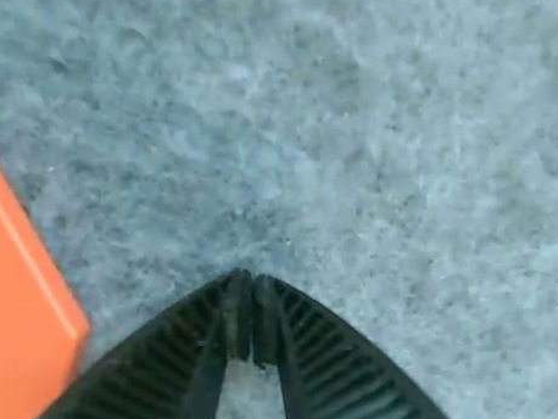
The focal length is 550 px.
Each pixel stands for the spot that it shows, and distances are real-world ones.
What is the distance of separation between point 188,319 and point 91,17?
7.5 cm

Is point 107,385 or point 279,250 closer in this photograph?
point 107,385

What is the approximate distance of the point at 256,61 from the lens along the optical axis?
13.2 cm

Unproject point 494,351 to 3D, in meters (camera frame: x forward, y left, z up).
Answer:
(0.146, -0.056, -0.037)

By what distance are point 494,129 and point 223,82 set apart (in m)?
0.07

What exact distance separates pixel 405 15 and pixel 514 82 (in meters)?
0.03

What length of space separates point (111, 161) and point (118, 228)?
0.054ft

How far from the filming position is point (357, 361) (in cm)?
9.6

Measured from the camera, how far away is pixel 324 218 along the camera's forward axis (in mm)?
139

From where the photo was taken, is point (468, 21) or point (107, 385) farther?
point (468, 21)

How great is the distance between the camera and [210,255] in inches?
5.44

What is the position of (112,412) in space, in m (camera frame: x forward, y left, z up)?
(0.087, 0.025, -0.031)

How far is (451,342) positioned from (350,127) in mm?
62

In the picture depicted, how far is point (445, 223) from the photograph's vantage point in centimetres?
14.0

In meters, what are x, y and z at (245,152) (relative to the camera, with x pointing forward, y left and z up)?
(0.135, 0.008, 0.014)

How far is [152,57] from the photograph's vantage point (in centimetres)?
13.1

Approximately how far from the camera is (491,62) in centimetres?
13.5

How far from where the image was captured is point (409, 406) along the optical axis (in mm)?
88

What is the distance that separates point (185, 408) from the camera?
0.09 metres

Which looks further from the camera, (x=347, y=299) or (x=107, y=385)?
(x=347, y=299)

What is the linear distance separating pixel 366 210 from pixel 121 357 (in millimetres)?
70
